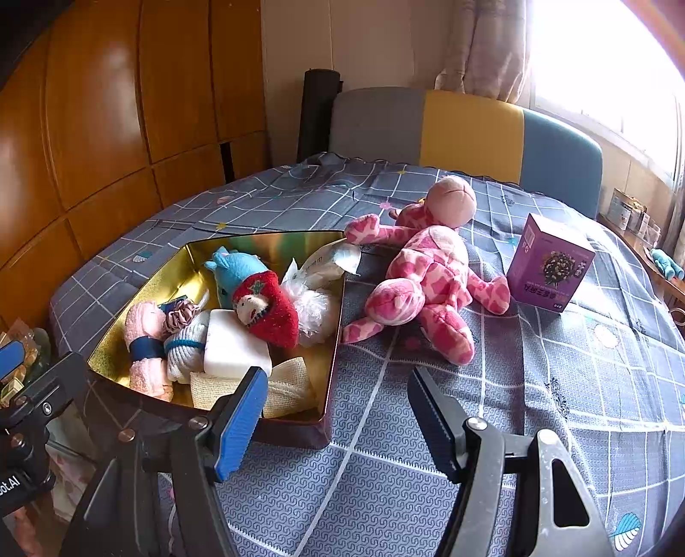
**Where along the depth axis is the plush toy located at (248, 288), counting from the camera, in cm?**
~25.2 cm

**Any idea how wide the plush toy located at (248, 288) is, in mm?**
~56 mm

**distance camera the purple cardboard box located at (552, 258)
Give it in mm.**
~255 mm

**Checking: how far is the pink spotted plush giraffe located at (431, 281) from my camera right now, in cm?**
~24.9 cm

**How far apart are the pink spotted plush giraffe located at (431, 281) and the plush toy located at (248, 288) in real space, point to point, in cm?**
~18.2 cm

